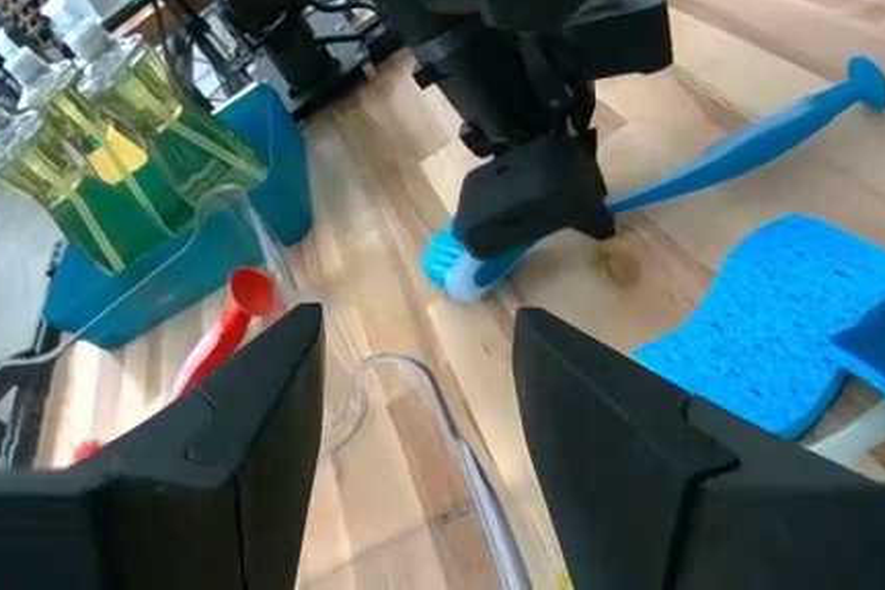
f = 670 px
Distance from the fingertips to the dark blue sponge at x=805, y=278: 26 centimeters.
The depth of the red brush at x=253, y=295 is 34 centimeters.
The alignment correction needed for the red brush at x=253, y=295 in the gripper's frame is 7 centimeters to the left and 9 centimeters down.
